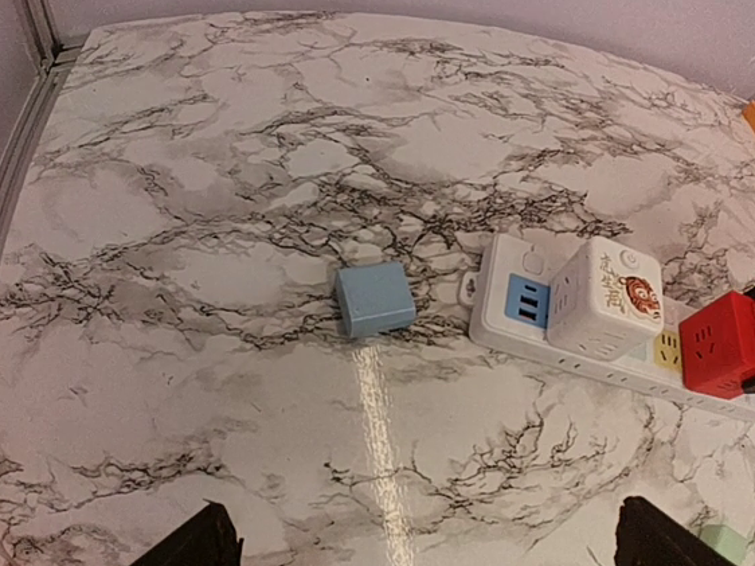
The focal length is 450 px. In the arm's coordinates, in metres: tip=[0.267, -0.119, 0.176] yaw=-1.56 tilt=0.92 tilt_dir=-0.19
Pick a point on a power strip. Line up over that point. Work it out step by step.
Power strip: pixel (650, 369)
Spot straight below the gripper: (354, 516)
Offset right in the picture ≈ 0.207 m
Offset up in the picture ≈ 0.091 m
Picture right, in the arm's axes = (cos(yaw), sin(yaw)) = (cos(-1.56), sin(-1.56)) = (0.011, -1.000)
Picture up, in the arm's axes = (-sin(yaw), cos(yaw)) = (1.000, 0.011)
Move = offset right × picture right + offset up × picture up = 0.207 × (0.011, -1.000) + 0.091 × (1.000, 0.011) = (0.093, -0.206) m
Target = tip + move = (0.267, -0.119) + (0.093, -0.206) = (0.360, -0.325) m
Length of the move = √(0.093² + (-0.206)²) = 0.226 m
Lined up to begin with (within 0.02 m)? 0.226 ≥ 0.02, so no
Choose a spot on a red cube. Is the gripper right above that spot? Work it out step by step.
Red cube: pixel (728, 340)
Spot straight below the gripper: (354, 516)
Offset right in the picture ≈ 0.243 m
Offset up in the picture ≈ 0.094 m
Picture right, in the arm's axes = (cos(yaw), sin(yaw)) = (cos(-1.56), sin(-1.56)) = (0.011, -1.000)
Picture up, in the arm's axes = (-sin(yaw), cos(yaw)) = (1.000, 0.011)
Move = offset right × picture right + offset up × picture up = 0.243 × (0.011, -1.000) + 0.094 × (1.000, 0.011) = (0.097, -0.242) m
Target = tip + move = (0.267, -0.119) + (0.097, -0.242) = (0.364, -0.361) m
Length of the move = √(0.097² + (-0.242)²) = 0.261 m
Lined up (within 0.02 m)? 0.261 ≥ 0.02, so no
